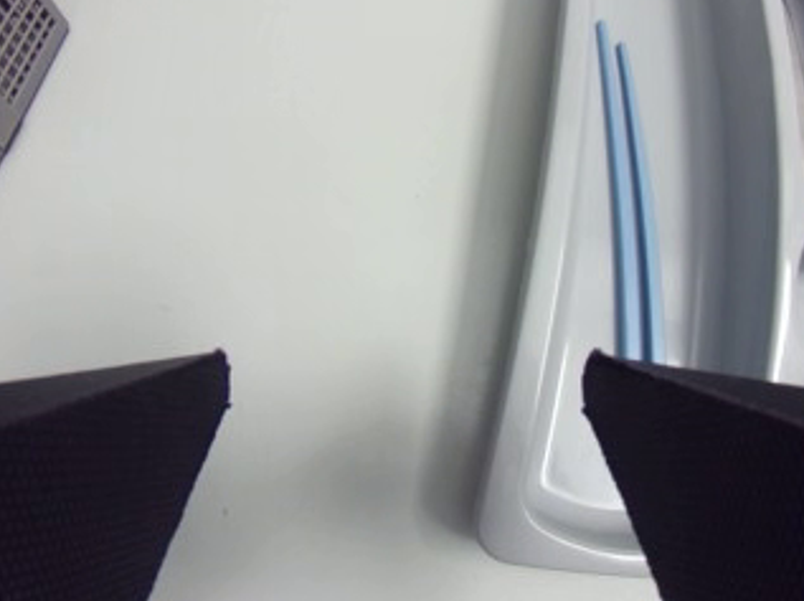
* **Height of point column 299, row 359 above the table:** 0.0 inches.
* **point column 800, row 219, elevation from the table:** 1.8 inches.
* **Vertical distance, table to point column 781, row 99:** 1.9 inches.
